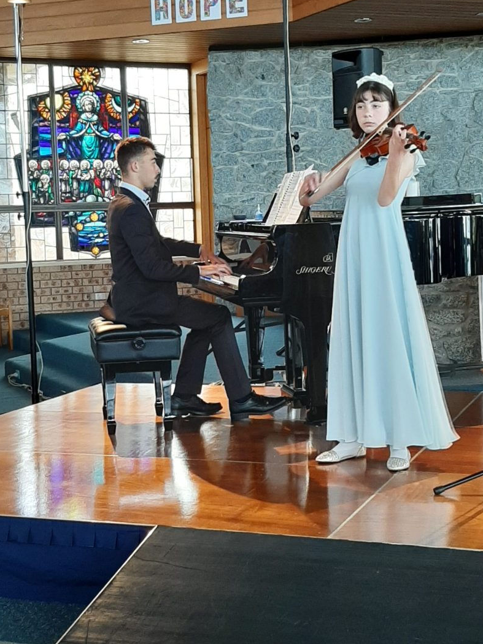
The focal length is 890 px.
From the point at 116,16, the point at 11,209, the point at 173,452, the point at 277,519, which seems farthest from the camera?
the point at 11,209

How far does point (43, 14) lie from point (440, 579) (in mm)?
7516

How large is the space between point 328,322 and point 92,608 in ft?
7.03

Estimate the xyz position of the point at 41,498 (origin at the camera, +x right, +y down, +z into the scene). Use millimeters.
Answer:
(-770, 678, 3432)

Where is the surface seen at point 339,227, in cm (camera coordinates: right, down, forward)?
(47, -46, 429)

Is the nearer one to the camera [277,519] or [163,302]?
[277,519]

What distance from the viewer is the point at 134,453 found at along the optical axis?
4057 mm

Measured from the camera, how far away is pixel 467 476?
3.40 m

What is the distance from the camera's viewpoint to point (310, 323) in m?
4.23

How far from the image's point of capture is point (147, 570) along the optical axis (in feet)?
8.75

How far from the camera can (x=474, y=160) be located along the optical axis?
853 cm

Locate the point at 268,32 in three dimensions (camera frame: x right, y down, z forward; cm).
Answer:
(25, -273, 833)

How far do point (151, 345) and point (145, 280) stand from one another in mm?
329

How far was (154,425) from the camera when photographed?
4.59 meters

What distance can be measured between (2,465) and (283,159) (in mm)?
5800

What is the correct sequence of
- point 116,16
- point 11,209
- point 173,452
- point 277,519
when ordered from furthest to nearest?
point 11,209 > point 116,16 > point 173,452 > point 277,519

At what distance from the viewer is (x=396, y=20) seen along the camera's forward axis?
25.9ft

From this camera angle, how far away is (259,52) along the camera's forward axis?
351 inches

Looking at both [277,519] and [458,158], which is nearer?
[277,519]

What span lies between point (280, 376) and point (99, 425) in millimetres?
1509

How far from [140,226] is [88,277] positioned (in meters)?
5.90

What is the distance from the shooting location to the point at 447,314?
6.58 m

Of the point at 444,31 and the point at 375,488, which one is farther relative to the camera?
the point at 444,31
